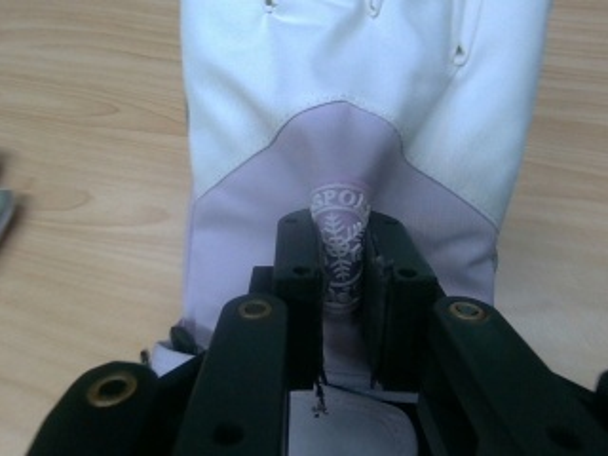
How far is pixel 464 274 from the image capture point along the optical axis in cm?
12.4

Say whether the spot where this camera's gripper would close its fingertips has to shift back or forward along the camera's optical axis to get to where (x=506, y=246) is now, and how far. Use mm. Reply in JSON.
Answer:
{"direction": "forward", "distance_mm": 75}

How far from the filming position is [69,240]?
0.215 meters

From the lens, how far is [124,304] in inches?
7.63

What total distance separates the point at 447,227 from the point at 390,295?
4.8 centimetres

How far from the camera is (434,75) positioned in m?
0.109

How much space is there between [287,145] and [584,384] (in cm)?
14.6

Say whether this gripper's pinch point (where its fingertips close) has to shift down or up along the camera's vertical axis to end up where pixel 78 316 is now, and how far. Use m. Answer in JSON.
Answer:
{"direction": "down", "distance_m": 0.036}

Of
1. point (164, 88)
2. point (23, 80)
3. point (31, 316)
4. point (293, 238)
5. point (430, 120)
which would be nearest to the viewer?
point (293, 238)

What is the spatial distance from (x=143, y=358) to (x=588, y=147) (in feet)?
0.771

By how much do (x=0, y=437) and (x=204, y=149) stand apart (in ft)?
0.516

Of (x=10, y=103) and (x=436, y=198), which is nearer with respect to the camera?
(x=436, y=198)

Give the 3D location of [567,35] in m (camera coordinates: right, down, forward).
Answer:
(0.157, -0.115, 0.247)

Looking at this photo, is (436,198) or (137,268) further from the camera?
(137,268)

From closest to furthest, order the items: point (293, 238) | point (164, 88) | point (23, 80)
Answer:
1. point (293, 238)
2. point (164, 88)
3. point (23, 80)

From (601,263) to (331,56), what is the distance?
15.5cm

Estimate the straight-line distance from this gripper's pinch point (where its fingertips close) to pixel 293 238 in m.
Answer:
0.024

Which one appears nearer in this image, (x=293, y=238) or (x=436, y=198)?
(x=293, y=238)

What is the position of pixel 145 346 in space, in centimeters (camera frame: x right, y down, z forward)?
(-7.1, 5.3, 18.3)

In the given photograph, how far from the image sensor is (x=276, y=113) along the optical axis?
105 millimetres

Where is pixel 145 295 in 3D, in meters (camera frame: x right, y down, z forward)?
(-0.075, 0.032, 0.195)

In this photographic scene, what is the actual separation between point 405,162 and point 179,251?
133mm

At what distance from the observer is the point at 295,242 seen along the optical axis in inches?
3.50

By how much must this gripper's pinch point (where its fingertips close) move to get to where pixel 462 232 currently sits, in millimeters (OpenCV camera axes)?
(38, -5, 4)

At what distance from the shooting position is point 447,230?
11.7 cm

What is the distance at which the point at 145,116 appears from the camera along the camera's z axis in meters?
0.252

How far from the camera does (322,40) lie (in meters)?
0.102
